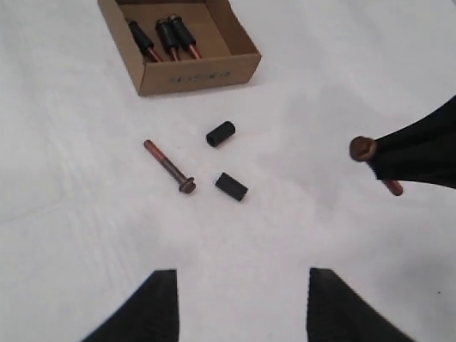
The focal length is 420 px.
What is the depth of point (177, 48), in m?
0.531
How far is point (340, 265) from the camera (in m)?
0.483
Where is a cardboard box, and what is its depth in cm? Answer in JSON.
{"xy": [215, 17], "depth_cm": 58.6}
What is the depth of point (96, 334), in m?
0.083
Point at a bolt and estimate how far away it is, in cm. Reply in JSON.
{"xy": [187, 185], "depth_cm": 44.4}
